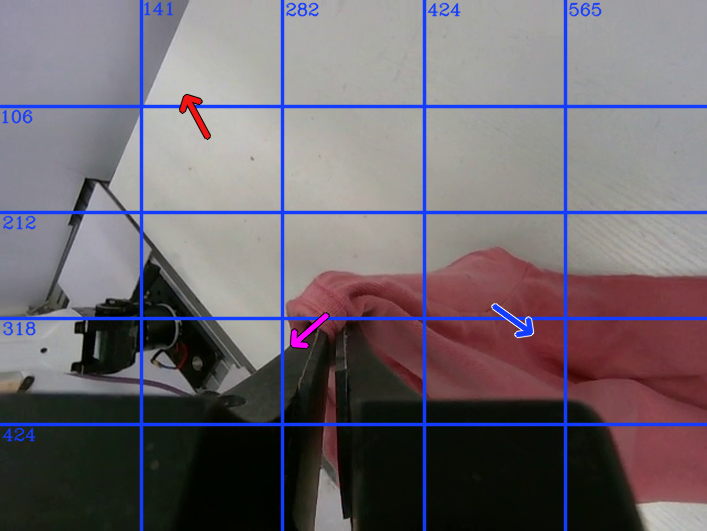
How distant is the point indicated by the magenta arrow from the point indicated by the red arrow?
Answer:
Around 0.623 m
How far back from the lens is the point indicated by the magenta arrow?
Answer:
Around 0.112 m
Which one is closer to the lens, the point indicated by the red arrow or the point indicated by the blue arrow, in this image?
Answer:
The point indicated by the blue arrow
